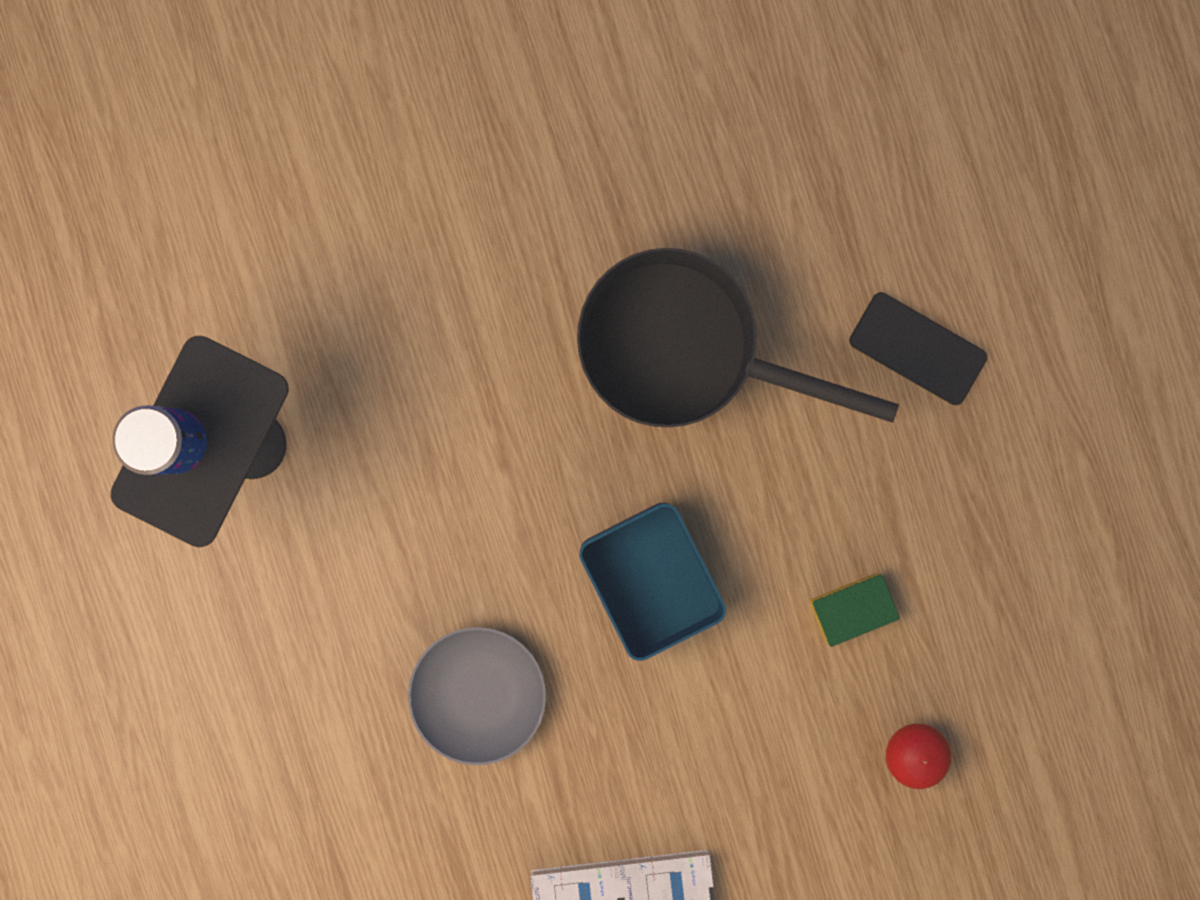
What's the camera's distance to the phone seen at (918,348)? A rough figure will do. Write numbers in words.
Seven feet

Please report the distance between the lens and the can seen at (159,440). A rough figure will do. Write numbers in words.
Six feet

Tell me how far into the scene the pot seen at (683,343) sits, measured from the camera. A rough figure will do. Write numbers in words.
Seven feet

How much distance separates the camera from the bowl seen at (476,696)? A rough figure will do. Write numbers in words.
Seven feet

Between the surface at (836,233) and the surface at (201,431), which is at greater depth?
The surface at (836,233)

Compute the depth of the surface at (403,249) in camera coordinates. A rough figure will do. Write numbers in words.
Seven feet

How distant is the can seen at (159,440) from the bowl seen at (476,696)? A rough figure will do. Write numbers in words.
Two feet

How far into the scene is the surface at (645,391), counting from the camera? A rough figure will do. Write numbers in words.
Seven feet

